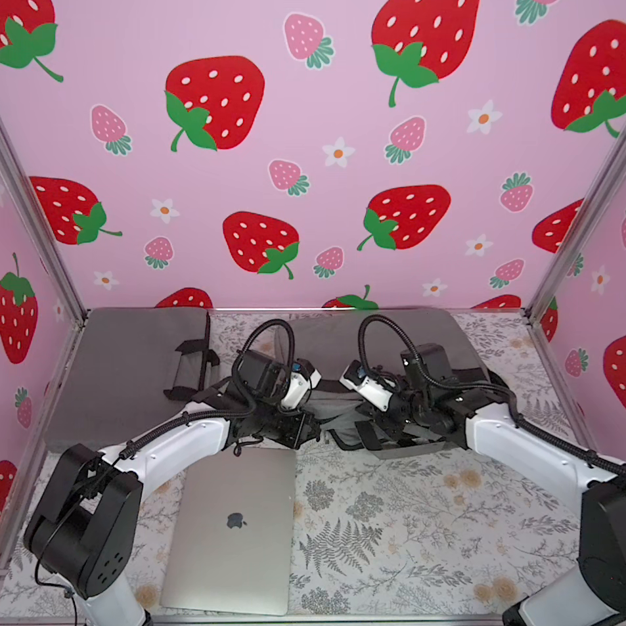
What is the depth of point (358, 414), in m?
0.900
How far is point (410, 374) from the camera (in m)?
0.742
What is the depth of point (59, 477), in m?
0.483
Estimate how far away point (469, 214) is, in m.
1.068
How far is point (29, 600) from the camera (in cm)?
81.1
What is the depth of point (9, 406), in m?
0.990
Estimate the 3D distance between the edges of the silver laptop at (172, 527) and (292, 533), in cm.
22.4
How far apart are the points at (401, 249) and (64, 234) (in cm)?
77.8
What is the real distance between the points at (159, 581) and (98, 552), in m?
0.428
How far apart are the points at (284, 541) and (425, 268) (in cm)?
72.2
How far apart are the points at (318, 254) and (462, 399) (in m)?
0.596
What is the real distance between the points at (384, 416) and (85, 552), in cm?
50.0
